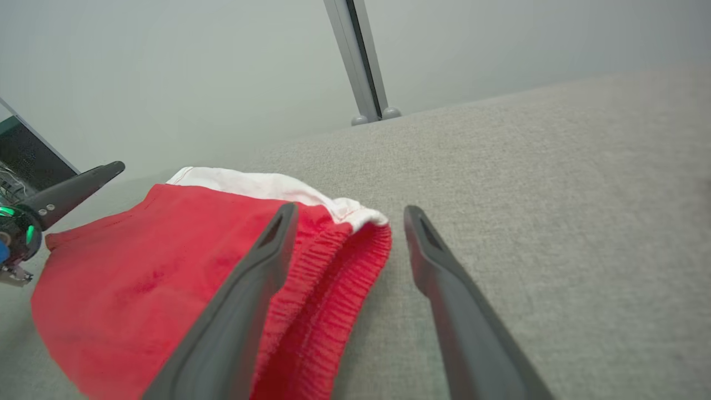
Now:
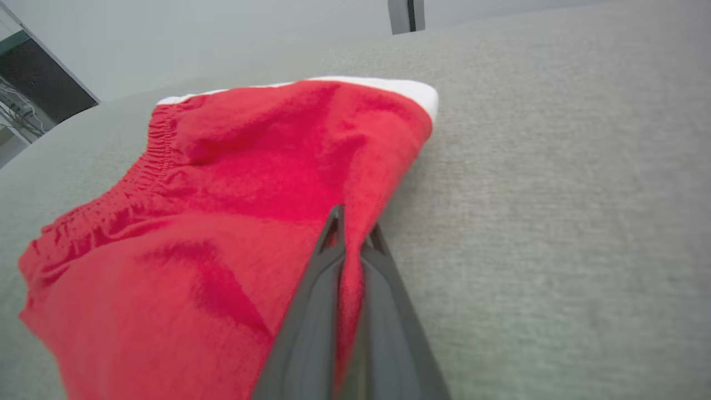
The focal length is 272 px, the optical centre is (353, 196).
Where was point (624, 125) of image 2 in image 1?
[523, 238]
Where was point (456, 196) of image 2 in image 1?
[376, 320]
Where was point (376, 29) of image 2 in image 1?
[344, 107]
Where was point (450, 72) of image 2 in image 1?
[385, 178]
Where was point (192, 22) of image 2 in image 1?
[176, 110]
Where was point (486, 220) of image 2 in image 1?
[398, 348]
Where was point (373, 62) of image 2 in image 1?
[324, 163]
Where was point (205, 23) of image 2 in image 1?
[188, 110]
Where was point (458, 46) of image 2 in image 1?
[395, 148]
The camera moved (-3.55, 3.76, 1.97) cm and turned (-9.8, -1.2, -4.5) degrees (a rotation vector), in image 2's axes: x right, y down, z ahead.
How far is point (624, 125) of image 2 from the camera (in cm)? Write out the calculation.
In image 1: (523, 238)
Lens distortion: too large to triangulate
Depth ~ 12.1 cm
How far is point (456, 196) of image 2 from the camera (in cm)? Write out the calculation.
In image 1: (376, 320)
Lens distortion: small
Without the rotation = (376, 320) rotated by (9.8, 1.2, 4.5) degrees = (373, 269)
Shift in x = 373 - 456 = -83 px
Pixels from centre = 373 - 353 = 20 px
Depth = (focal length * move right - pixels from centre * move ahead) / shift = (272 * (-3.55) - 20 * 1.97) / (-83) = (-965.6 - 39.4) / (-83) = -1005 / (-83) = 12.1 cm
